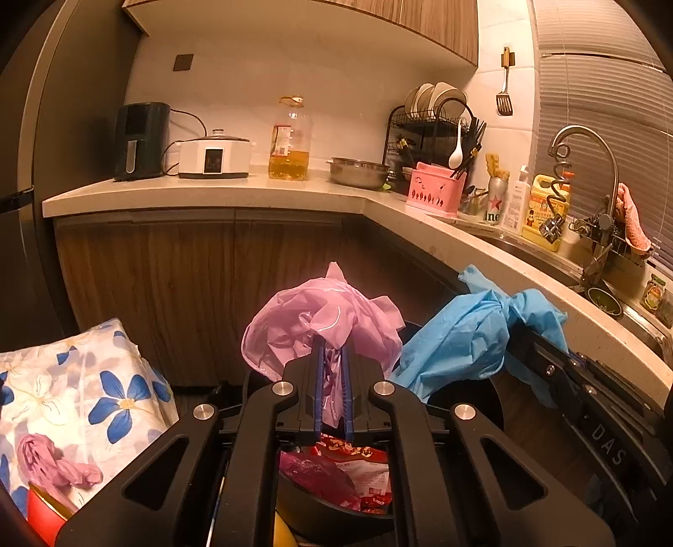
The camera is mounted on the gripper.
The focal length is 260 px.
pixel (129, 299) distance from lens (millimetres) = 590
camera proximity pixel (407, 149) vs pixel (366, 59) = pixel (407, 149)
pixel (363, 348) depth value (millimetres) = 122
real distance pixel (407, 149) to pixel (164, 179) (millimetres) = 785
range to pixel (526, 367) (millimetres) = 112
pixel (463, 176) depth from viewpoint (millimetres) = 635
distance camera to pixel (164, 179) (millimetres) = 685
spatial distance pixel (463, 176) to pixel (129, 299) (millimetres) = 1032
